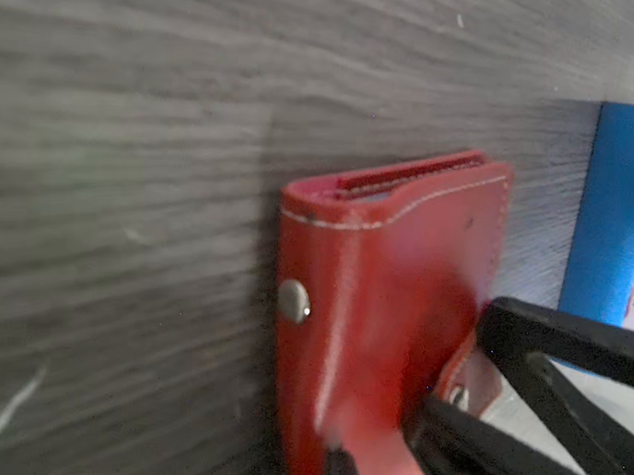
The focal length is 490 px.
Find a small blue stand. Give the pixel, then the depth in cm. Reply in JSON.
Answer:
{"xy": [602, 209], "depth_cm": 20.2}

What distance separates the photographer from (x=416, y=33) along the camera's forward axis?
9.6 centimetres

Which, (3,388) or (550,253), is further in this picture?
(550,253)

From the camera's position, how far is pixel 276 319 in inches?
3.45

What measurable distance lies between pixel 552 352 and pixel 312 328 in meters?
0.066

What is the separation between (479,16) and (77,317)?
102 millimetres

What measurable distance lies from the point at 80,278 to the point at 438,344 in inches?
3.01

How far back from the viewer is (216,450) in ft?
0.281

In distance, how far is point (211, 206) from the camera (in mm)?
71

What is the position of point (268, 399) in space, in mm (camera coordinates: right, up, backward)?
(-9, -28, -93)

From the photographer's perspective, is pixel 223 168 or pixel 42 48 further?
pixel 223 168

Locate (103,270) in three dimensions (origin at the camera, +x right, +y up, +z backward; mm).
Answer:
(-27, -4, -62)

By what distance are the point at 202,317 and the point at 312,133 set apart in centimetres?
3.3

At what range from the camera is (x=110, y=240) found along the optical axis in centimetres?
6.1

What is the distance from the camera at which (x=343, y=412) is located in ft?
0.286

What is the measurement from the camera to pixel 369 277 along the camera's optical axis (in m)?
0.081

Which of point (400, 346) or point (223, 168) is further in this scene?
point (400, 346)

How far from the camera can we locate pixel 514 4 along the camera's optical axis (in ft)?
0.405
